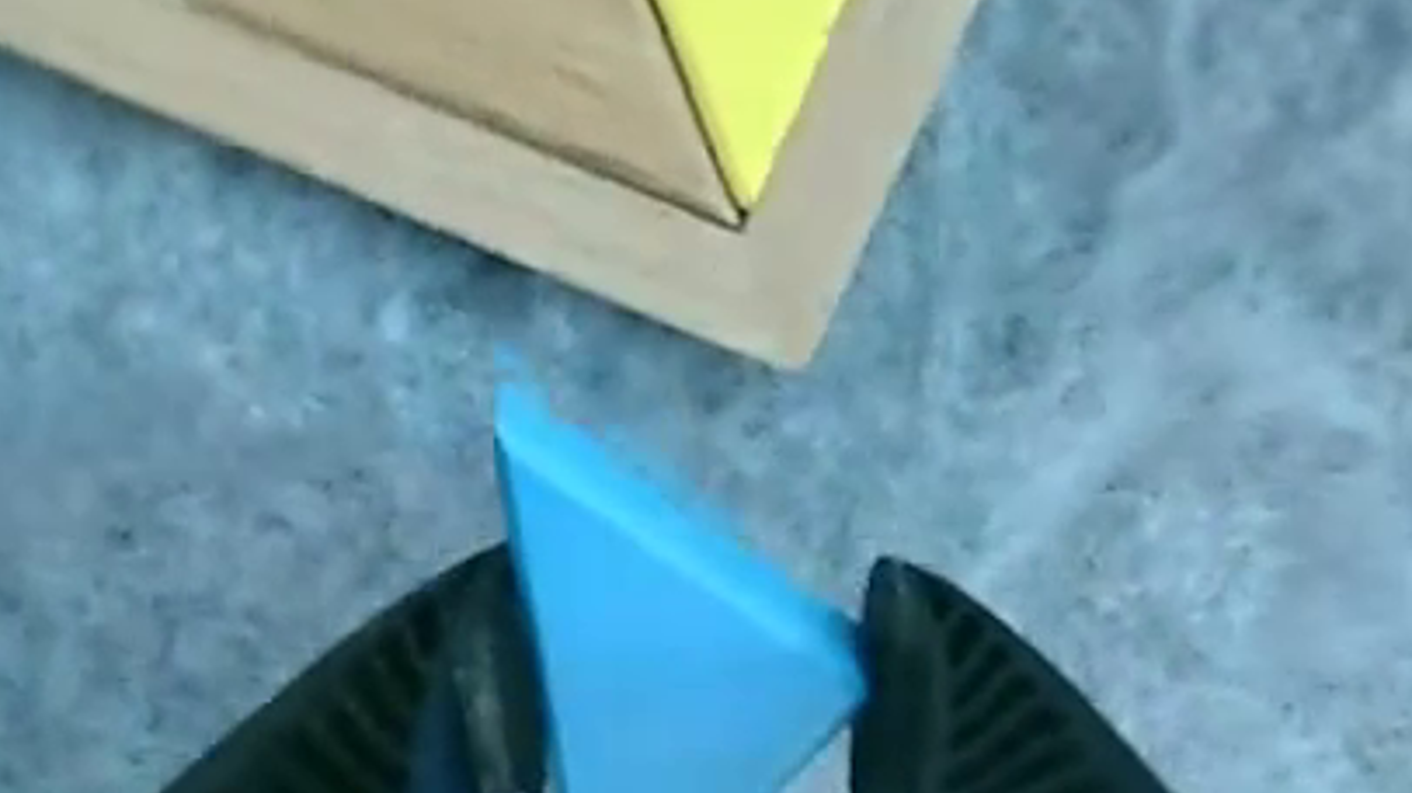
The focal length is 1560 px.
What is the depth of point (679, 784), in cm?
11.9
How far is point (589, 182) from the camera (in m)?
0.130
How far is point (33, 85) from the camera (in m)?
0.133
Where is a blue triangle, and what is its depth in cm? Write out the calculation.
Location: (704, 676)
Endpoints: (542, 684), (854, 630)
Span in the image = sqrt((854 - 542)**2 + (684 - 630)**2) = 317 px
True span ~ 2.5 cm
Depth = focal length * true span / span in the image = 1560 * 2.5 / 317 = 12.3 cm
